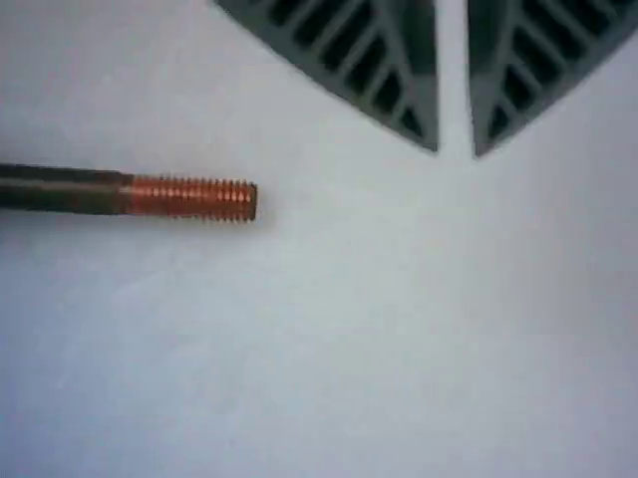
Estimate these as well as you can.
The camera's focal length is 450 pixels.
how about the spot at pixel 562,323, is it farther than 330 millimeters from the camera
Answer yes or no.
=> no
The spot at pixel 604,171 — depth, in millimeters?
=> approx. 212 millimeters
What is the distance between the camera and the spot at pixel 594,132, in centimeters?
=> approx. 21.5 centimeters
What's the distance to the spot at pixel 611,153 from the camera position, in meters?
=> approx. 0.212 meters
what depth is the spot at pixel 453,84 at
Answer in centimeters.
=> approx. 22.7 centimeters
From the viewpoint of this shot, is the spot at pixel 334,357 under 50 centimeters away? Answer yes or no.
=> yes
